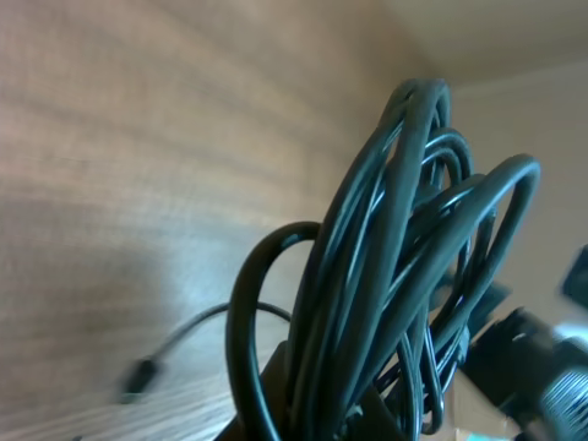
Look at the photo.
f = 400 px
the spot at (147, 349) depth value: 0.285 metres
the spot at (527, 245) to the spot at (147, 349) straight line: 0.801 metres
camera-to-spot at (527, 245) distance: 0.814 metres
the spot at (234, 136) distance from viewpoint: 0.363 metres
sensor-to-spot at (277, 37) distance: 0.421 metres
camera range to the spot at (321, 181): 0.475 metres
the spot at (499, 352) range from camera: 0.264 metres
